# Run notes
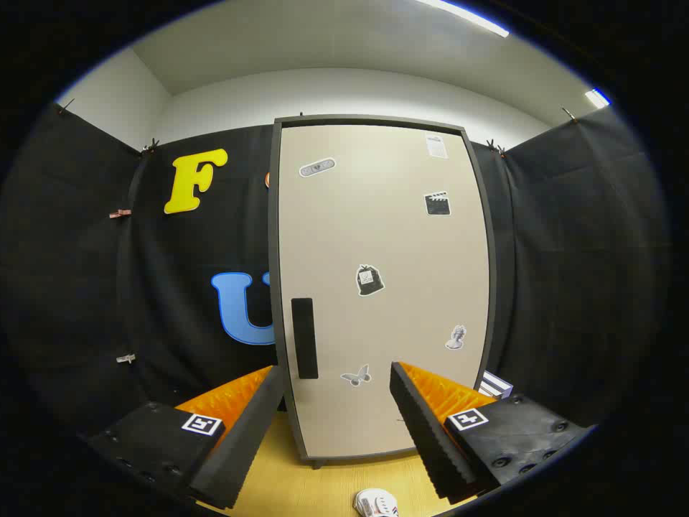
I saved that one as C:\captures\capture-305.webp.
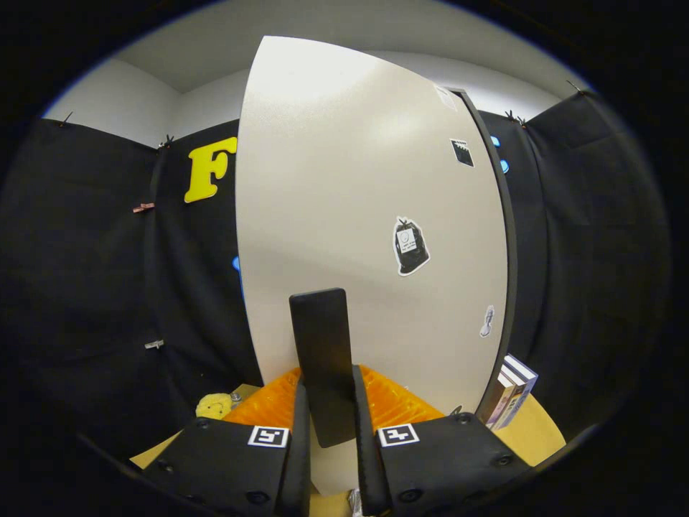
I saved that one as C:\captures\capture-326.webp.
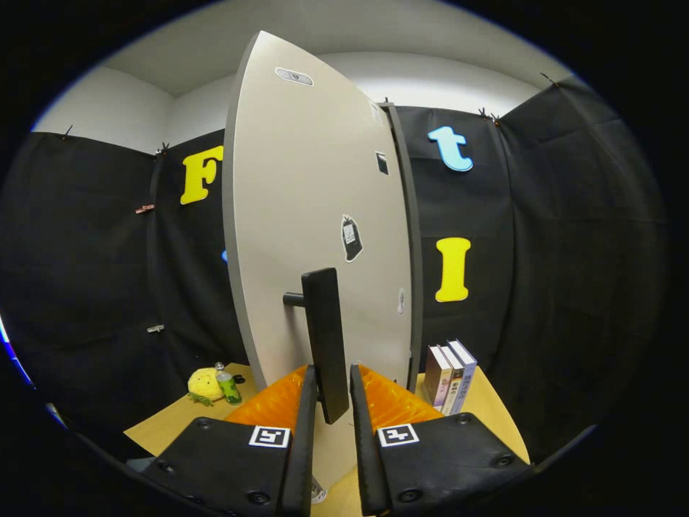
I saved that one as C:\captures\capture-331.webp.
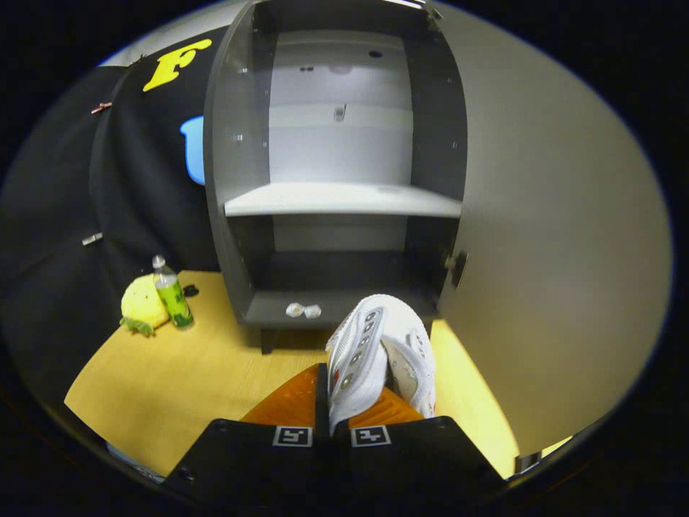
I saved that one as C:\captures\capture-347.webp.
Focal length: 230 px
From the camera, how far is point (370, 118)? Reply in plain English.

Along the camera's viewing axis, point (370, 118) is 46.6 centimeters out.

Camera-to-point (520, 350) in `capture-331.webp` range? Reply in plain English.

Seen from the camera, point (520, 350) in `capture-331.webp` lies at a depth of 50.2 centimeters.

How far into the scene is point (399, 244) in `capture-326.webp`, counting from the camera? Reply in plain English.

The distance between the camera and point (399, 244) in `capture-326.webp` comes out to 14.5 centimeters.

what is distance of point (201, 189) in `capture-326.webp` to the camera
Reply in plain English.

Measured from the camera, point (201, 189) in `capture-326.webp` is 52.7 centimeters away.

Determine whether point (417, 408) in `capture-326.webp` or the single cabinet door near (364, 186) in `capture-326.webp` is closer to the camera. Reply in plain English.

Comparing point (417, 408) in `capture-326.webp` and the single cabinet door near (364, 186) in `capture-326.webp`, the smaller distance from the camera belongs to point (417, 408) in `capture-326.webp`.

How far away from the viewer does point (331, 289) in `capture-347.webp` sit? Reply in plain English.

By my estimate, point (331, 289) in `capture-347.webp` is 37.9 centimeters from the camera.

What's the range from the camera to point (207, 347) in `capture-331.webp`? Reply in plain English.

From where the picture was taken, point (207, 347) in `capture-331.webp` is about 53.9 centimeters away.

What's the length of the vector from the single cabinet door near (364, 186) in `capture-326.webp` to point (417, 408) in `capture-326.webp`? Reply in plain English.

The vector from the single cabinet door near (364, 186) in `capture-326.webp` to point (417, 408) in `capture-326.webp` has a length of 14.1 centimeters.

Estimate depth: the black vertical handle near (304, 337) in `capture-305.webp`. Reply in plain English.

The black vertical handle near (304, 337) in `capture-305.webp` sits 32.5 centimeters from the camera.

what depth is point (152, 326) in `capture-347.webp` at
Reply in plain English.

From where the picture was taken, point (152, 326) in `capture-347.webp` is about 36.4 centimeters away.

